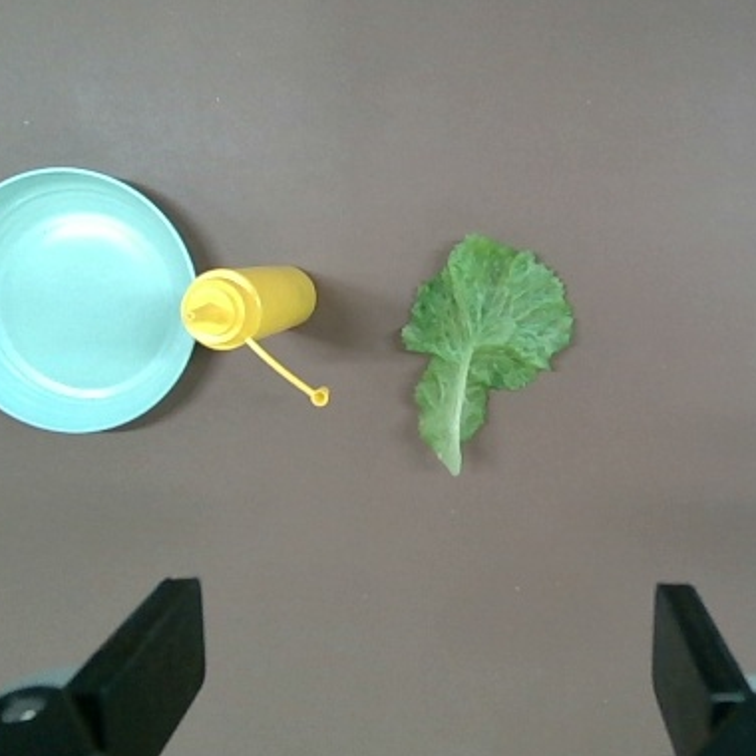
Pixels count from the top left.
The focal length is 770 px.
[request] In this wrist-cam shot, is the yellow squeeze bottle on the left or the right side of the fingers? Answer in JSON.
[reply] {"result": "left"}
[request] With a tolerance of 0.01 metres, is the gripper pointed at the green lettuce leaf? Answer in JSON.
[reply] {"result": false}
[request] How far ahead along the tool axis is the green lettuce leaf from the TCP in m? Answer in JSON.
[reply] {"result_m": 0.412}
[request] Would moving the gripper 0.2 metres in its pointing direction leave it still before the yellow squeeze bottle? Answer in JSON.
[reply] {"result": true}
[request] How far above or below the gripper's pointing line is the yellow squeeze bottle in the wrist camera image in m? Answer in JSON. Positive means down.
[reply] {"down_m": -0.036}
